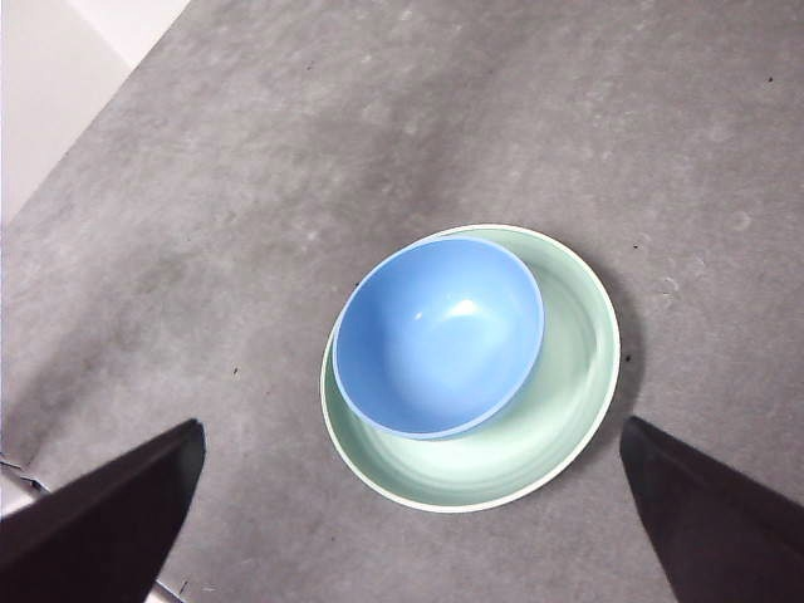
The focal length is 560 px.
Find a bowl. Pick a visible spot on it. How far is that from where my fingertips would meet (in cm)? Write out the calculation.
Where the fingertips would meet: at (416, 435), depth ≈ 12.3 cm
Bowl: at (439, 334), depth ≈ 40.6 cm
Forward = object depth − fingertip depth = 40.6 − 12.3 = 28.3 cm
Right of the fingertips ≈ 1.8 cm
Down from the fingertips ≈ -0.4 cm
Total distance = √(forward² + right² + down²) = √(28.3² + 1.8² + (-0.4)²) = 28.4 cm
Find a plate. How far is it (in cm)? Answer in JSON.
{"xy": [578, 364], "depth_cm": 35.8}
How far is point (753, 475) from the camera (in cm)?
29.5
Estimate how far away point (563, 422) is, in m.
0.339
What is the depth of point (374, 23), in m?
0.647
